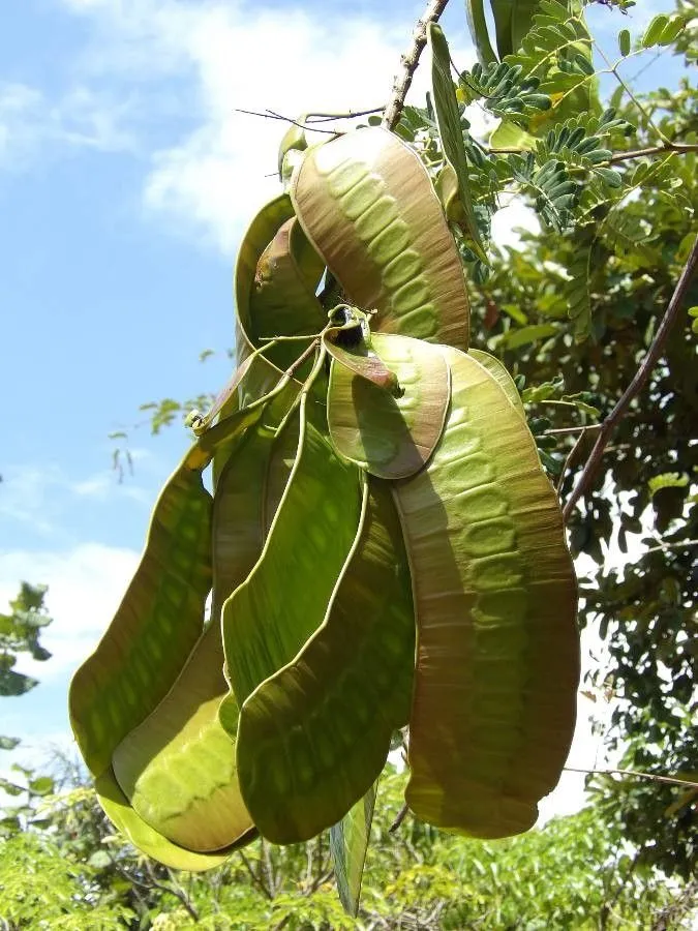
Figure out the length of the hanging pod bunch at (343, 556).
a: 41.4 cm b: 63.3 cm c: 27.0 cm
Answer:
c: 27.0 cm
Give the 3D distance separating the flat pod at (489, 618) and the hanging pod bunch at (343, 556).
a: 7.3 cm b: 4.4 cm
Answer:
a: 7.3 cm
Judging by the image, how wide do you think the hanging pod bunch at (343, 556) is?
a: 7.0 cm b: 31.9 cm c: 15.0 cm d: 68.1 cm
Answer:
c: 15.0 cm
